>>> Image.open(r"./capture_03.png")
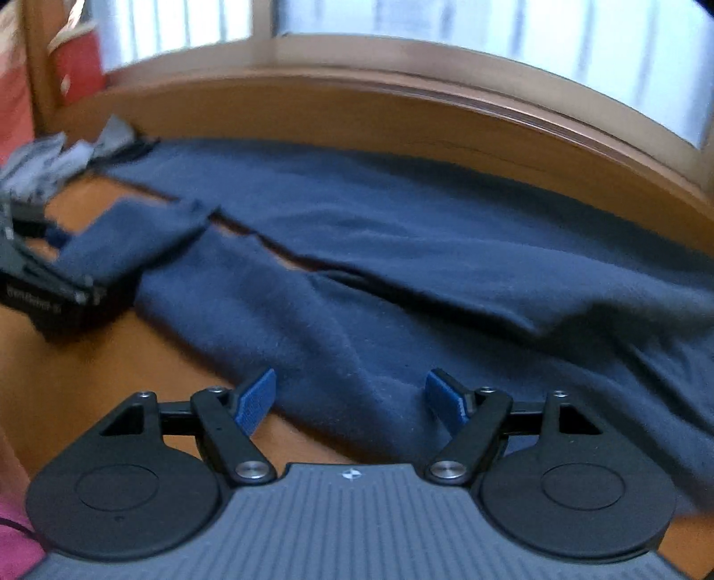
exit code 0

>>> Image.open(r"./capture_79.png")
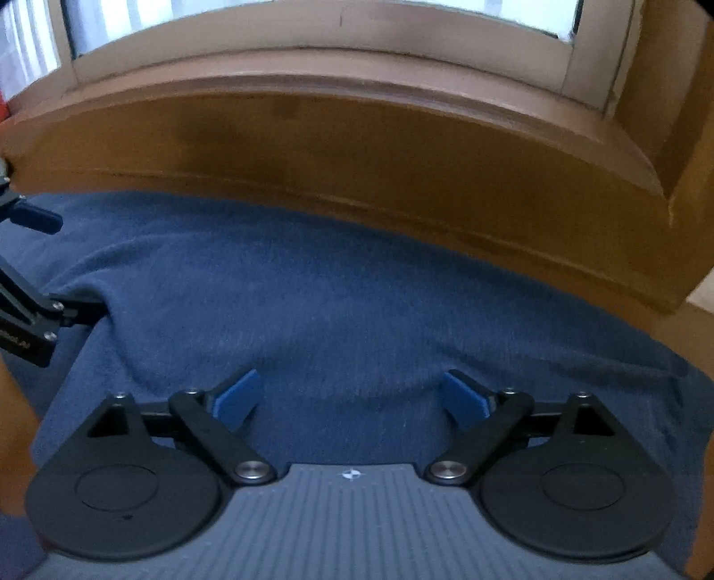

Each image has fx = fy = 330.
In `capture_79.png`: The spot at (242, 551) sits 36 mm from the camera.
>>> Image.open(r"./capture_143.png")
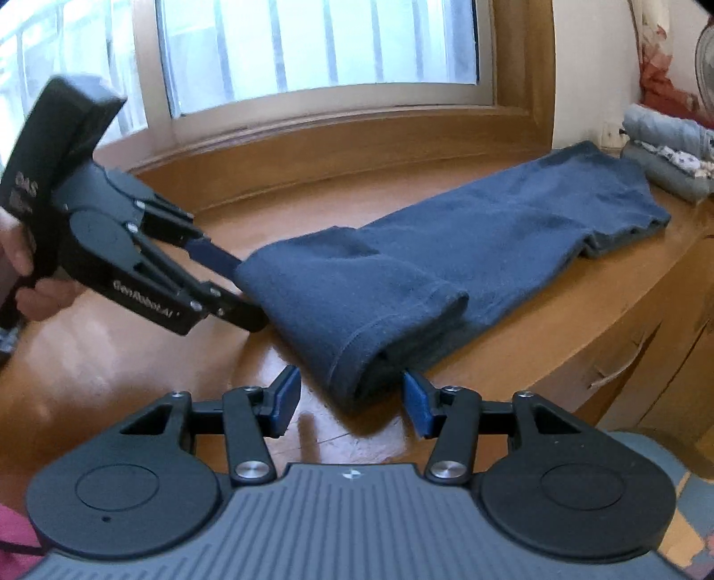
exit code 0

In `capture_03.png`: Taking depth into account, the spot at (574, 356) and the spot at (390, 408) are 116 mm apart.
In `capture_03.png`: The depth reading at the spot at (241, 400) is 92 mm.
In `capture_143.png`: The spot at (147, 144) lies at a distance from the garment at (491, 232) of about 525 mm.
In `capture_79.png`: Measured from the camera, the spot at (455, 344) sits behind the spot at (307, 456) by 34 mm.
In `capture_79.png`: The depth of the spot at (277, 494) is 50 mm.
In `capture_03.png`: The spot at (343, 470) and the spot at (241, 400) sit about 48 mm from each other.
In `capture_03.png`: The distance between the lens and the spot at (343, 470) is 56 mm.
